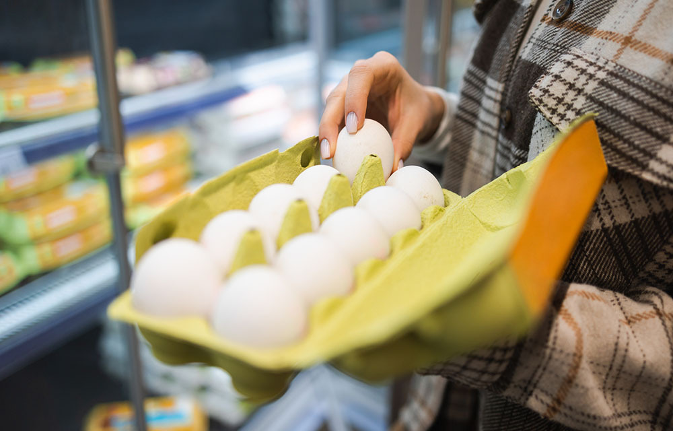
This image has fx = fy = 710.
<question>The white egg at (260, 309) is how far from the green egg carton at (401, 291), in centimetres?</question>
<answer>8.3 centimetres</answer>
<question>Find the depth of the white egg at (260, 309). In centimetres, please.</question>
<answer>35.6 centimetres</answer>
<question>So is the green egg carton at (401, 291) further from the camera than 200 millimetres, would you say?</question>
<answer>Yes</answer>
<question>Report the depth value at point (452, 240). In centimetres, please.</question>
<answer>44.1 centimetres</answer>
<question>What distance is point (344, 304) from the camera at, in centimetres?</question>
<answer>38.0 centimetres</answer>
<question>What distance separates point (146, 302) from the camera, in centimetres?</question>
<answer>37.1 centimetres</answer>
